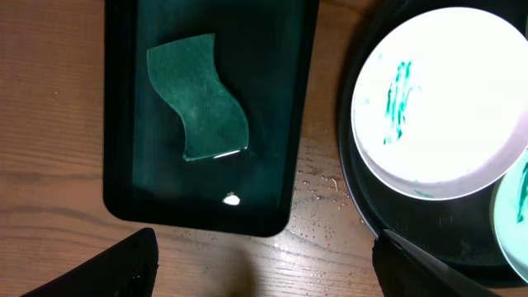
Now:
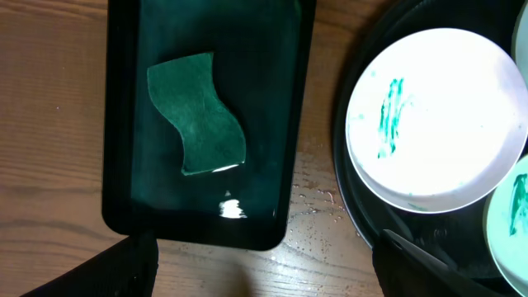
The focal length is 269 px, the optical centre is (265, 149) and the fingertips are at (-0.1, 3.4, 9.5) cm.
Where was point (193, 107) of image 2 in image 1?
[194, 90]
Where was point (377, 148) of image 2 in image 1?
[383, 133]
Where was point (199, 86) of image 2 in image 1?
[200, 68]
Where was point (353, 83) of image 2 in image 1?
[359, 66]
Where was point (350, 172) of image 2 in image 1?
[355, 159]
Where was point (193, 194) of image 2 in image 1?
[195, 180]
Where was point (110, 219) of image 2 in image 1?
[112, 206]
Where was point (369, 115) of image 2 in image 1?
[375, 99]
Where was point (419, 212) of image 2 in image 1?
[425, 199]
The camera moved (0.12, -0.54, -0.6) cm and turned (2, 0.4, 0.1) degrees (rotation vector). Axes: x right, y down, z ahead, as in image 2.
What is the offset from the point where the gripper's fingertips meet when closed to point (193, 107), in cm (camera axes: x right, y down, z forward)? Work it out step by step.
Same point in image 1: (194, 90)
Lens distortion: small
Without the rotation = (194, 90) rotated by (-2, -0.4, -0.1) degrees = (192, 100)
Shift in y = 100 - 107 = -7 px, too small to triangulate
Estimated depth ~ 26.7 cm
Right of the camera = (x - centre x) * depth / focal length = (193 - 265) * 26.7 / 269 = -7.1 cm
Down from the camera = (y - centre y) * depth / focal length = (107 - 149) * 26.7 / 269 = -4.2 cm
Offset = (right, down, depth) - fingertips = (-7.1, -4.2, 26.7) - (-0.1, 3.4, 9.5) = (-7.0, -7.6, 17.2) cm
Would the fingertips close on that exact spot? no
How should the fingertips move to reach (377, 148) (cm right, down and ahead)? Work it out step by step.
Same point in image 1: (383, 133)
Lens distortion: small
Without the rotation = (383, 133) rotated by (-2, -0.4, -0.1) degrees = (381, 142)
Shift in y = 142 - 148 = -6 px, too small to triangulate
Estimated depth ~ 29.1 cm
Right of the camera = (x - centre x) * depth / focal length = (377 - 265) * 29.1 / 269 = 12.1 cm
Down from the camera = (y - centre y) * depth / focal length = (148 - 149) * 29.1 / 269 = -0.1 cm
Offset = (right, down, depth) - fingertips = (12.1, -0.1, 29.1) - (-0.1, 3.4, 9.5) = (12.2, -3.5, 19.6) cm
Would the fingertips close on that exact spot? no
